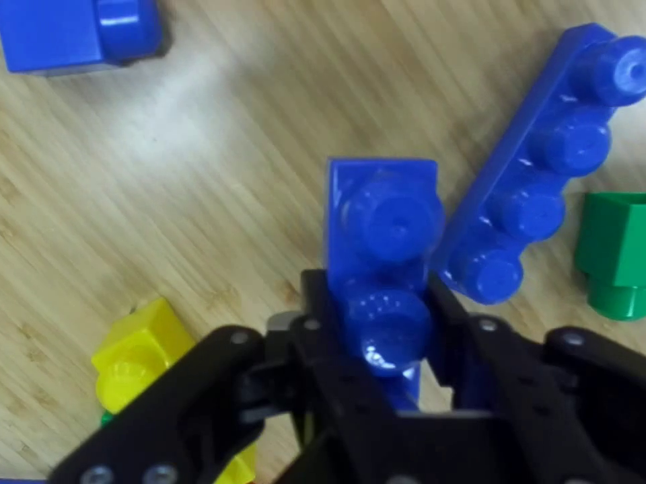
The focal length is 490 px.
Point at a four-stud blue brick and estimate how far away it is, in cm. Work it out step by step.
Pixel: (527, 182)
Endpoints: (465, 294), (622, 37)
Span in the image = √((622 − 465)² + (294 − 37)²) = 301 px
Real span ≈ 11.7 cm
Distance from the camera = focal length × real span ÷ span in the image = 490 × 11.7 ÷ 301 = 19.0 cm
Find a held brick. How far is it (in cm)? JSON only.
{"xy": [392, 222], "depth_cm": 12.9}
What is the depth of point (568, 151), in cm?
19.8
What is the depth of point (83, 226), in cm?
23.7
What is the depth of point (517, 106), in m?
0.23
